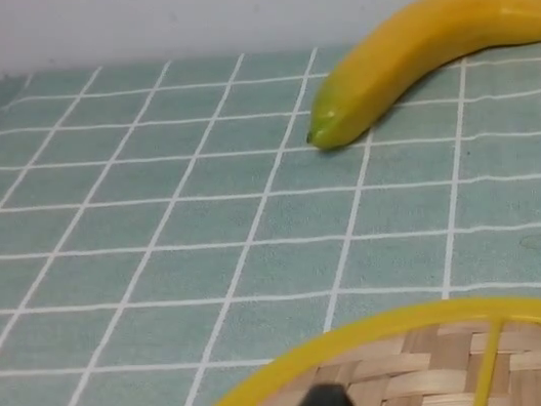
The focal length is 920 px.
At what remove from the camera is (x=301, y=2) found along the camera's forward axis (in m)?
0.57

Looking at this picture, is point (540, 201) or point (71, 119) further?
point (71, 119)

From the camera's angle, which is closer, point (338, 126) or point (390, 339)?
point (390, 339)

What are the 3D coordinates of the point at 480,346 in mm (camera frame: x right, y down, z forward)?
(76, 52, 330)

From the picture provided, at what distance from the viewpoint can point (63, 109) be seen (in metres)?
0.58

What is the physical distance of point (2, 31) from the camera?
617mm

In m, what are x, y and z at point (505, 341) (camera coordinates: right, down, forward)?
(0.085, 0.051, 0.328)

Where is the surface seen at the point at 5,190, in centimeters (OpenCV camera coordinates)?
(-13.4, -0.6, 51.1)

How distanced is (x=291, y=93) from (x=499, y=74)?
0.12 meters

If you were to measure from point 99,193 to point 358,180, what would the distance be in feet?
0.44

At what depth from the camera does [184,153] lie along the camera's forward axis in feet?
1.66

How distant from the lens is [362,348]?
1.129ft

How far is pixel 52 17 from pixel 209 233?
0.23 metres

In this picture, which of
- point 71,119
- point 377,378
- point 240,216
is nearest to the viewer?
point 377,378

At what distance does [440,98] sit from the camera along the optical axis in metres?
0.49

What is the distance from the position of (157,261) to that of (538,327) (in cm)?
18.0

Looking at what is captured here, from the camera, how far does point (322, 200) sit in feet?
1.45

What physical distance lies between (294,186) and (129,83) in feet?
0.57

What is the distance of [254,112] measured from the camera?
527mm

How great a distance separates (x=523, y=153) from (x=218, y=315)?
166 millimetres

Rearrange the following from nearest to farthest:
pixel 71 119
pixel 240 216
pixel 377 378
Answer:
pixel 377 378, pixel 240 216, pixel 71 119

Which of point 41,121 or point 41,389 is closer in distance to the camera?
point 41,389

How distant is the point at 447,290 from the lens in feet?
1.22
